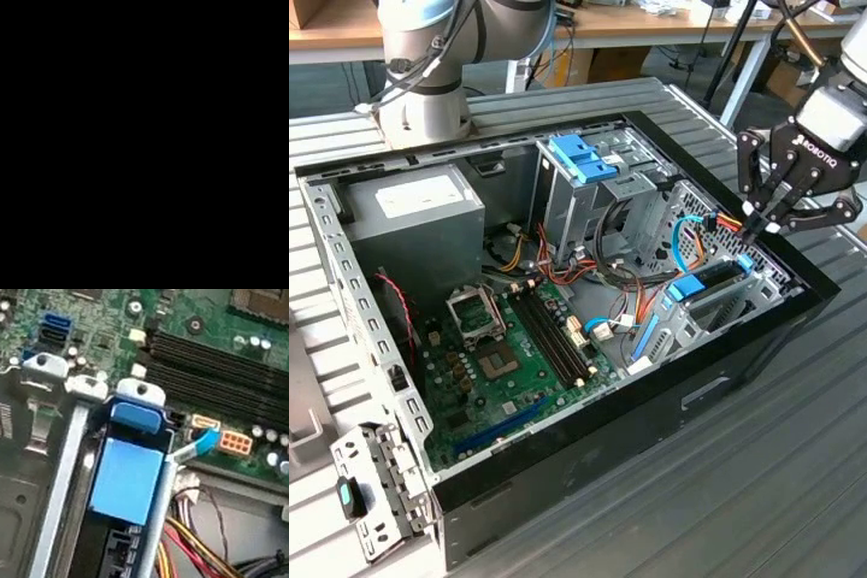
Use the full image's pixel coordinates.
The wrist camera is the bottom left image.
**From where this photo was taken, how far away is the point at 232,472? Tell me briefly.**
Close to 36.1 centimeters.

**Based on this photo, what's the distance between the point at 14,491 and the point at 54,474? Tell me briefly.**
Roughly 14.9 centimeters in a straight line.

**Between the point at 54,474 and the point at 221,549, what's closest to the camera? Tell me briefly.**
The point at 54,474 is closer.

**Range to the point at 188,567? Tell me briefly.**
It's 34.1 centimeters away.

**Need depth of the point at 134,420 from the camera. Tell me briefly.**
The camera is 19.1 centimeters from the point at 134,420.

